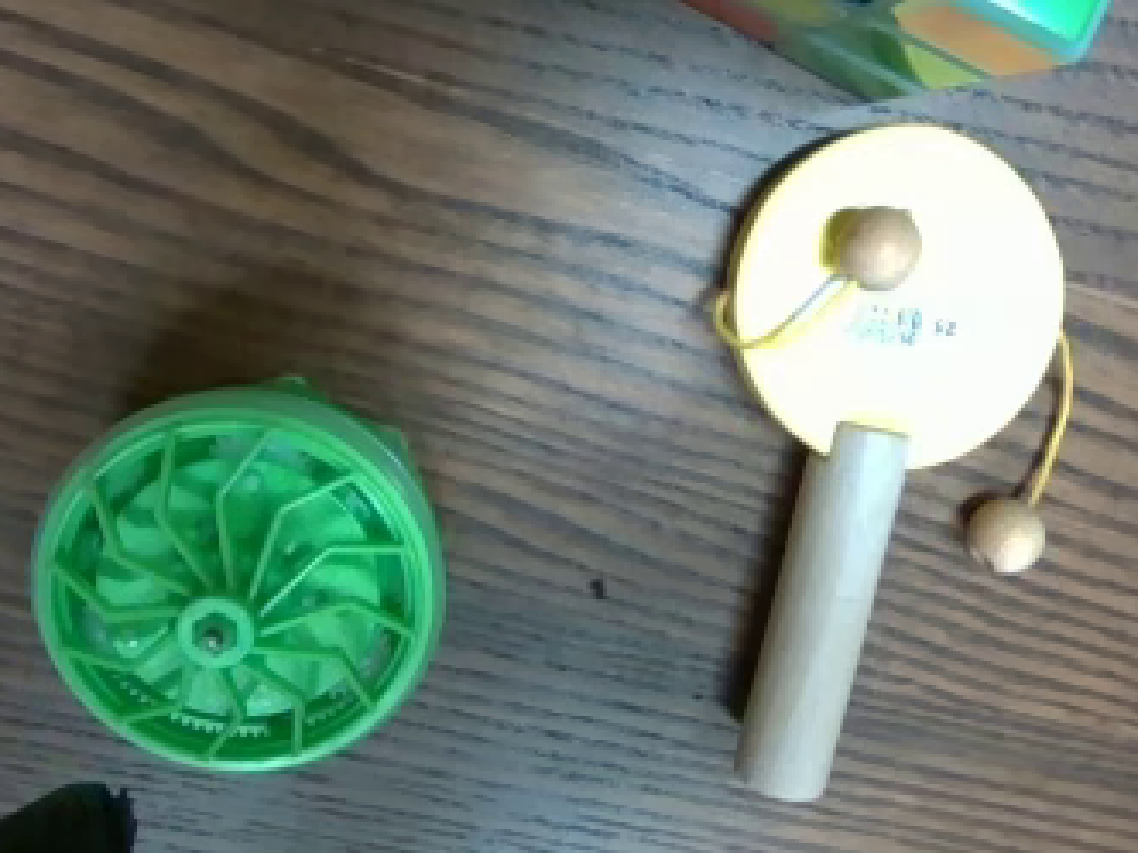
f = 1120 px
[INFO] width across the green ribbed toy: 50 mm
[INFO] the green ribbed toy depth from viewpoint: 141 mm
